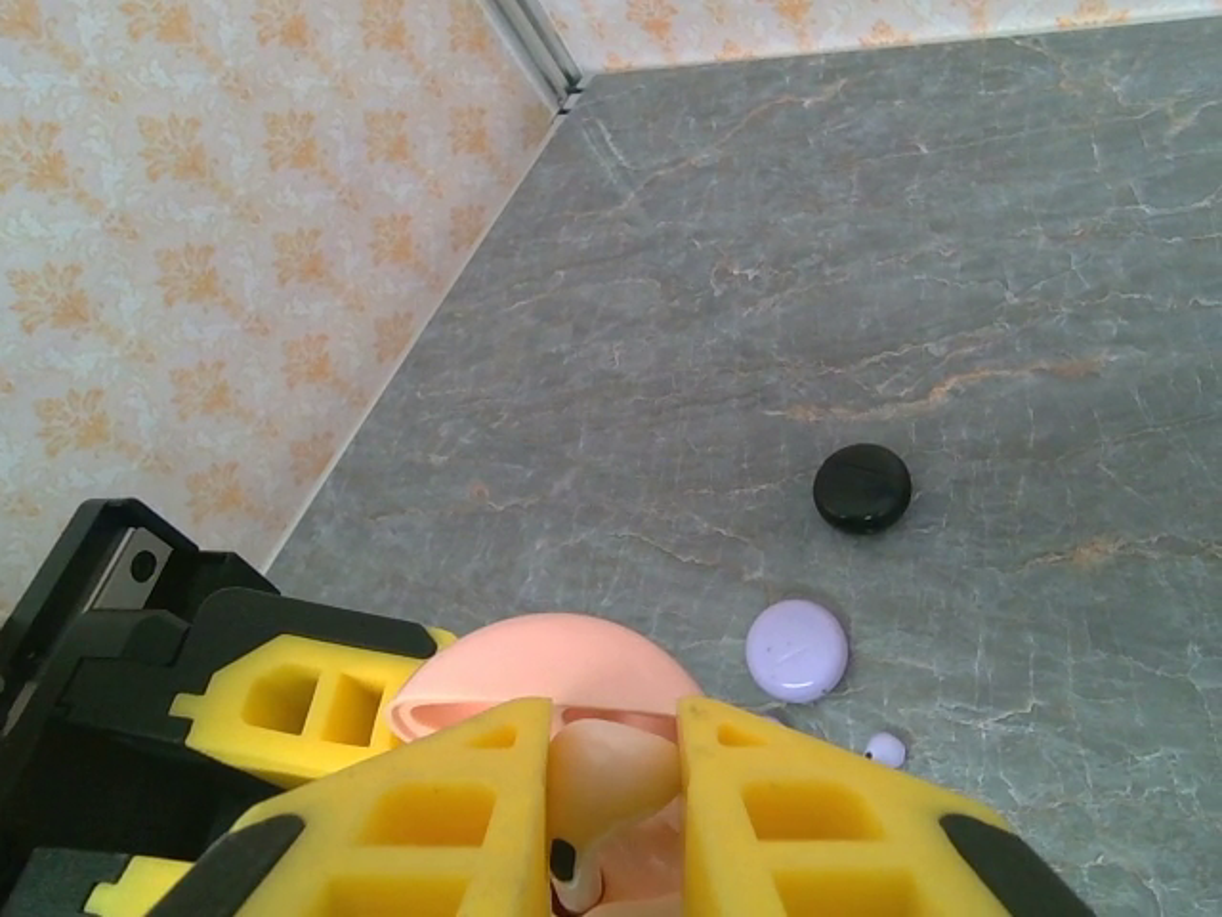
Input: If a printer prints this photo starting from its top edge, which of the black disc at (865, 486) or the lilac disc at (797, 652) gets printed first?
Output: the black disc
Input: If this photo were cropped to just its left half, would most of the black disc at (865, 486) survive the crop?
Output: no
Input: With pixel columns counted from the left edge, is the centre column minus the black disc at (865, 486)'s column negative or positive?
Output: negative
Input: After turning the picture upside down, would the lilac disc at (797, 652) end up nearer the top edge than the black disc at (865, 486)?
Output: yes
